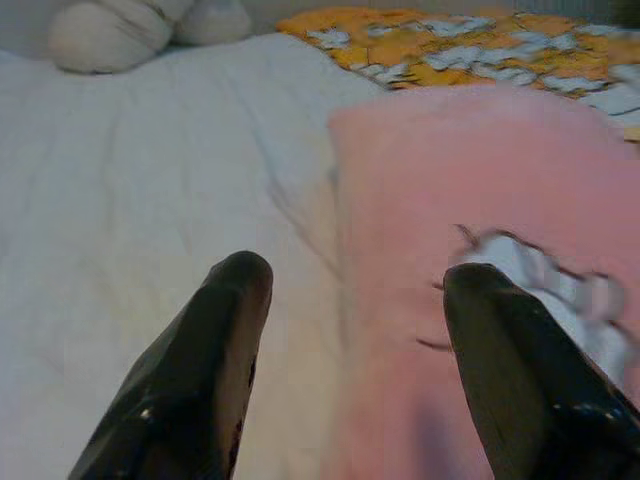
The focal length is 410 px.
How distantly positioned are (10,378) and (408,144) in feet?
1.031

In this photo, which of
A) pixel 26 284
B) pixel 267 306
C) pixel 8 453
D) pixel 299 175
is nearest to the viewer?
pixel 267 306

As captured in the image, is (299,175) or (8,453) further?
(299,175)

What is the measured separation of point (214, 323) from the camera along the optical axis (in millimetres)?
68

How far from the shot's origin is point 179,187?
46.8 centimetres

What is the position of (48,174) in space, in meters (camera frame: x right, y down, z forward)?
(-0.344, -0.086, 0.498)

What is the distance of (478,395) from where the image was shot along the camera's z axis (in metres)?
0.082

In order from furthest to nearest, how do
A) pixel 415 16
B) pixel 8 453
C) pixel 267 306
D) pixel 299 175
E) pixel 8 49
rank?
pixel 415 16 → pixel 8 49 → pixel 299 175 → pixel 8 453 → pixel 267 306

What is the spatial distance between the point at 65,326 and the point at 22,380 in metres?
0.047

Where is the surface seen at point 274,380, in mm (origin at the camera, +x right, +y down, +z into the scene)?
(-34, 92, 272)

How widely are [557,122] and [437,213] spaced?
0.371 feet

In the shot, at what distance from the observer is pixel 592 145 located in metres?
0.238

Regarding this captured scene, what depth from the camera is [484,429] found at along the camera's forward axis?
79 mm

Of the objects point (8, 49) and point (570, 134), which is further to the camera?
point (8, 49)

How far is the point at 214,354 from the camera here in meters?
0.063

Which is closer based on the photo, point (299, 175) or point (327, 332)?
point (327, 332)

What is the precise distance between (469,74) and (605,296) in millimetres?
681

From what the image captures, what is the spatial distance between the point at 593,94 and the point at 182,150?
0.648m

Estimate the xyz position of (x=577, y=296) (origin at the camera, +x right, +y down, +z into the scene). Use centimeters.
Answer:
(10.6, 2.2, 17.1)

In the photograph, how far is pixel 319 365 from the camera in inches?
11.08

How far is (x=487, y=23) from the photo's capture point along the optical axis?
109.0cm

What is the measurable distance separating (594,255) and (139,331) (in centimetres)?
29.6

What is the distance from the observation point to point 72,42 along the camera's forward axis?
811 millimetres
